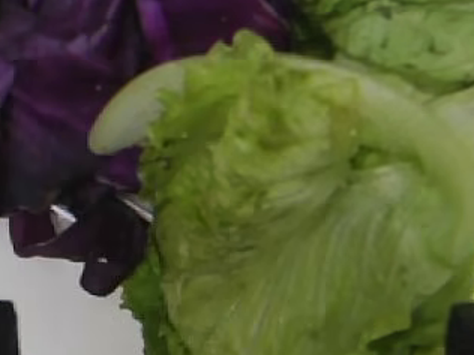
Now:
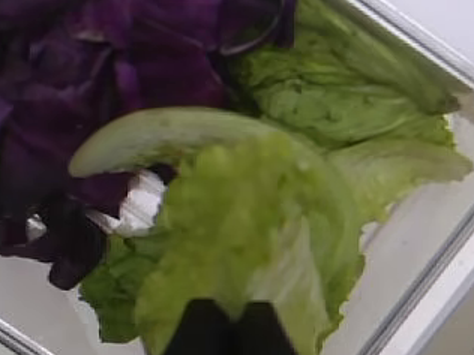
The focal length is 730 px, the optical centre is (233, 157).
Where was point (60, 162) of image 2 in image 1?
[80, 135]
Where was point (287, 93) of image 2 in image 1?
[371, 20]
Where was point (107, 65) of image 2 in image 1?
[127, 2]
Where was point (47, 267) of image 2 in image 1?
[79, 267]
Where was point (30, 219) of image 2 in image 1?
[55, 207]
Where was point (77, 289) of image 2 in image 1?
[117, 294]
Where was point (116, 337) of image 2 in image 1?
out of view
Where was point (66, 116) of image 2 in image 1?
[81, 75]
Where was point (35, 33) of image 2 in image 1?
out of view
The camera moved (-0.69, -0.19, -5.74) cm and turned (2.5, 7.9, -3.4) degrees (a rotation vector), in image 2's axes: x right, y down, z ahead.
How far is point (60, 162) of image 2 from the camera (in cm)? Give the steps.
In image 1: (80, 135)
Lens distortion: small
Without the rotation = (80, 135) rotated by (-2.5, -7.9, 3.4) degrees = (-28, 154)
Shift in x = -28 - 60 = -88 px
Pixels from centre = -28 - 233 = -261 px
Depth = (focal length * move right - pixels from centre * move ahead) / shift = (730 * (-0.69) - (-261) * (-5.74)) / (-88) = (-503.7 - 1498.14) / (-88) = -2001.84 / (-88) = 22.7 cm
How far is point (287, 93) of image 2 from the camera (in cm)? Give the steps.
In image 1: (371, 20)
Lens distortion: small
Without the rotation = (371, 20) rotated by (-2.5, -7.9, 3.4) degrees = (275, 60)
Shift in y = 60 - 93 = -33 px
Pixels from centre = 60 - 157 = -97 px
Depth = (focal length * move down - pixels from centre * move ahead) / shift = (730 * (-0.19) - (-97) * (-5.74)) / (-33) = (-138.7 - 556.78) / (-33) = -695.48 / (-33) = 21.1 cm
